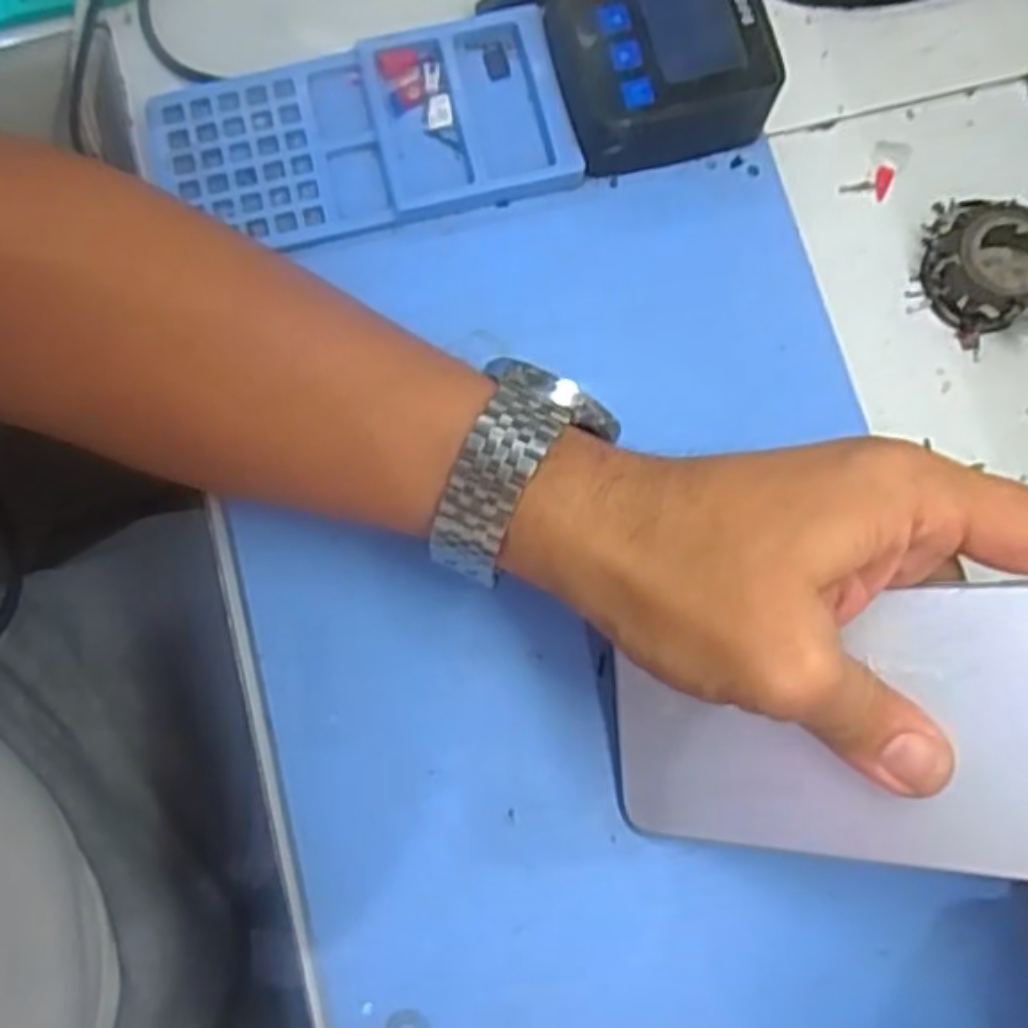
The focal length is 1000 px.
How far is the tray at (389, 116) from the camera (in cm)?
36.7
